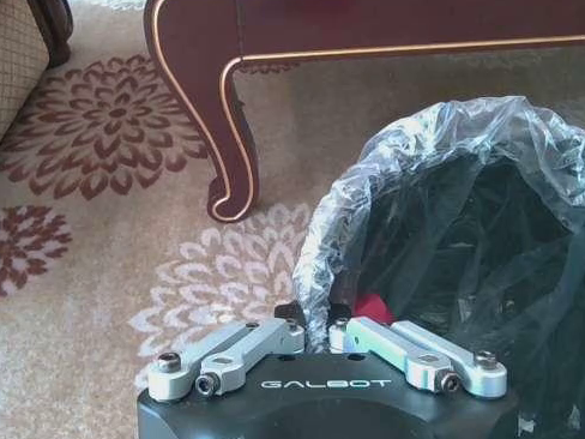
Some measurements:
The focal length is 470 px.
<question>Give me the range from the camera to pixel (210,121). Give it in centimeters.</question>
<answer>Around 70.8 centimeters.</answer>
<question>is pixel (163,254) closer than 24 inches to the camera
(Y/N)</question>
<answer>N.</answer>
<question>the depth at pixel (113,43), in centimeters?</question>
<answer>Close to 137.7 centimeters.</answer>
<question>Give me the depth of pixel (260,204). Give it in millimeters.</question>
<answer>Approximately 893 millimeters.</answer>
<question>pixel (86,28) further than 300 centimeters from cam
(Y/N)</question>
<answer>N.</answer>
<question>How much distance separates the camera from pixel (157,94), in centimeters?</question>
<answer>Depth: 117.7 centimeters.</answer>
